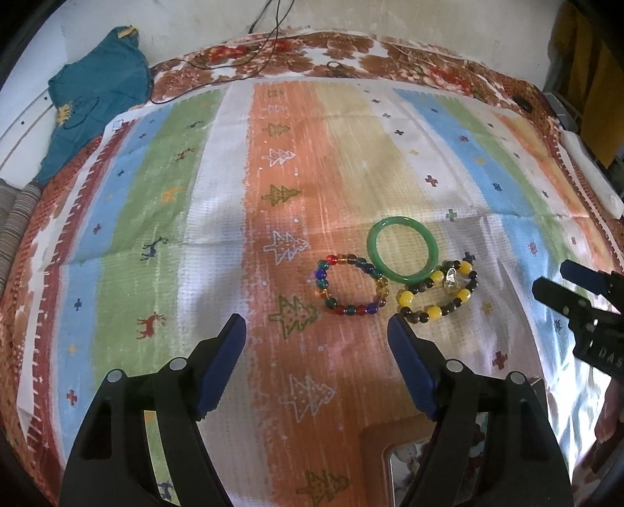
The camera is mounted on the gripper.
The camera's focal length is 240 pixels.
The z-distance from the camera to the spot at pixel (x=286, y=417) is fifteen centimetres.
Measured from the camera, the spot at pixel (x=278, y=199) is twenty-five centimetres away.
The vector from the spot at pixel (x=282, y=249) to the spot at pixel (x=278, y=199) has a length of six centimetres.
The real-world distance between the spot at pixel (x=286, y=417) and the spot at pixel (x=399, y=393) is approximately nine centimetres.
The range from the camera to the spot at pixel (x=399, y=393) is sixteen centimetres.
